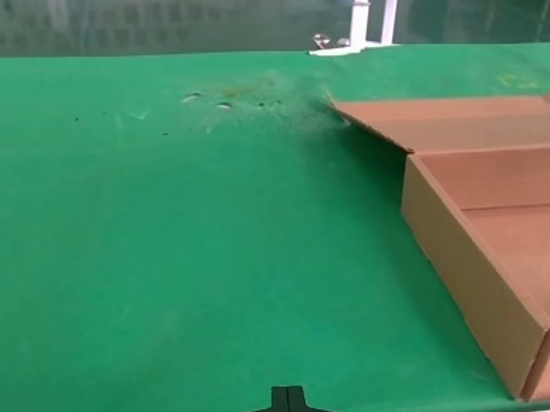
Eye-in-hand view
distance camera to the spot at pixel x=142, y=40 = 270.8 cm.
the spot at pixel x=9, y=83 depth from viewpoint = 62.9 cm.
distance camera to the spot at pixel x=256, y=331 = 32.0 cm.
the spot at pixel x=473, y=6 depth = 356.2 cm.
